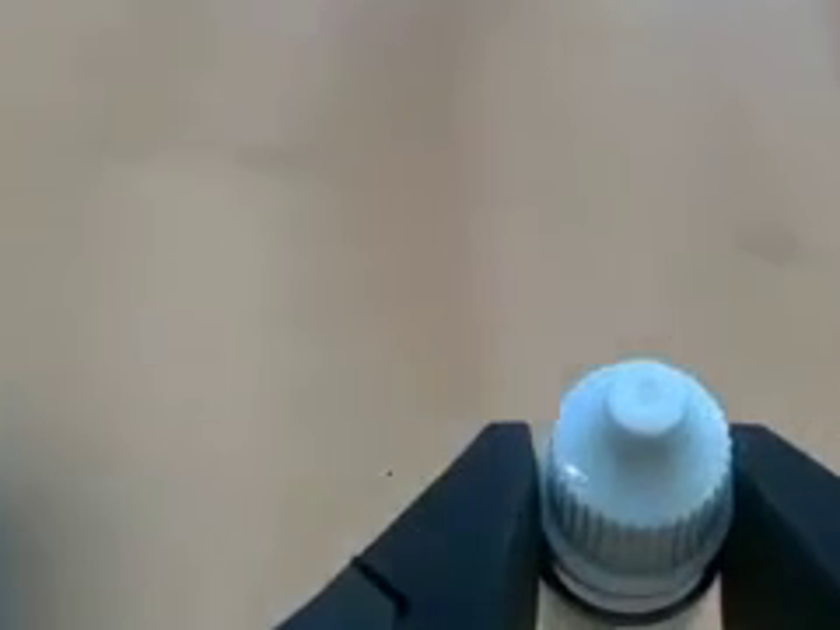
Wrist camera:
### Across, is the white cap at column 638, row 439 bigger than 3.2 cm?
No

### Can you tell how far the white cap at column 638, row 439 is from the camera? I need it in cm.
9 cm

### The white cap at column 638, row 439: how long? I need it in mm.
21 mm

